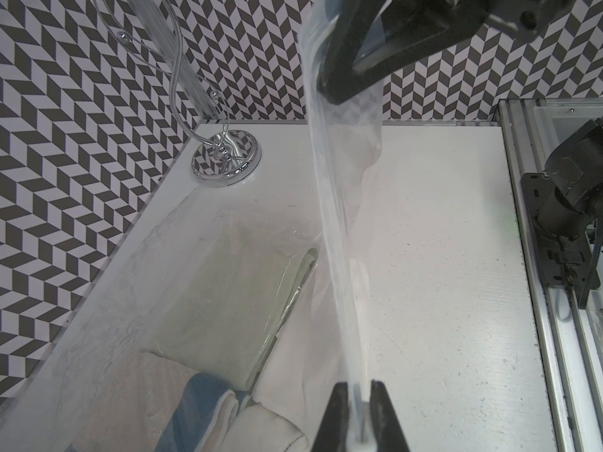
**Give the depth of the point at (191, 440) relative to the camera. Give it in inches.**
12.3

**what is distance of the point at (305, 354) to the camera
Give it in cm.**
33.4

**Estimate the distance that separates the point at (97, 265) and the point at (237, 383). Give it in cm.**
37.8

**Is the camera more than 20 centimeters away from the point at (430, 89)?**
Yes

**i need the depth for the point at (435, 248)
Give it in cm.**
36.4

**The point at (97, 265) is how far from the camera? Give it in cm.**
53.6

